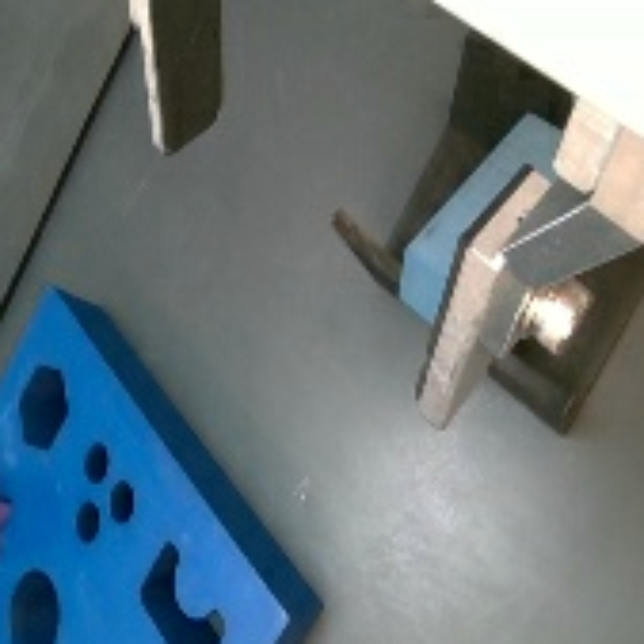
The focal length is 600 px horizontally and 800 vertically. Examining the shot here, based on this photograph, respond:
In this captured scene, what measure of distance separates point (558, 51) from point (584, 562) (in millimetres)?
264

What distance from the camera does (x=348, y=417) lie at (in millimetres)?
347

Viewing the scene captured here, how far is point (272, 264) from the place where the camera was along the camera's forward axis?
0.381 m

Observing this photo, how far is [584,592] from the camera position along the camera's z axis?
29.1 cm

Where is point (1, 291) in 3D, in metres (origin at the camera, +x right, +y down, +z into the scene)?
(-0.255, -0.019, 0.452)

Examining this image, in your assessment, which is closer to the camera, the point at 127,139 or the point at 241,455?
the point at 241,455

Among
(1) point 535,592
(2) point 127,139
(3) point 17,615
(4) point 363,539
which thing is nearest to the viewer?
(1) point 535,592

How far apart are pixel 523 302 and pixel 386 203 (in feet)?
0.823

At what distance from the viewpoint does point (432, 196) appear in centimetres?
34.4

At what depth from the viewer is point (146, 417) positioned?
0.339 meters

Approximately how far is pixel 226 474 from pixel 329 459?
0.068 metres

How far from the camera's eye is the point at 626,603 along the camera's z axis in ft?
0.935

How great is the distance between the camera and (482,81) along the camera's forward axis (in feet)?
1.062

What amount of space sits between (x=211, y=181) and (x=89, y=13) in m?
0.143

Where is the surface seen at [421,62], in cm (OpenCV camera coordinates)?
(5.8, -11.6, 36.8)

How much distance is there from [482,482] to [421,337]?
0.219ft

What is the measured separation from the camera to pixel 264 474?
359 mm

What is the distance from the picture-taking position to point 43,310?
0.379 meters

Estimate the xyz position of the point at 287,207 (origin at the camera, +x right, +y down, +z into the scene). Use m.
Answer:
(-0.023, -0.055, 0.384)

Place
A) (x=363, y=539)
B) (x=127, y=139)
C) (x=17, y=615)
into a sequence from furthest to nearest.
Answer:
1. (x=127, y=139)
2. (x=17, y=615)
3. (x=363, y=539)

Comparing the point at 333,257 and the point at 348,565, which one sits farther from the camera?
the point at 333,257

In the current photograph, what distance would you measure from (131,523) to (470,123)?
252 mm
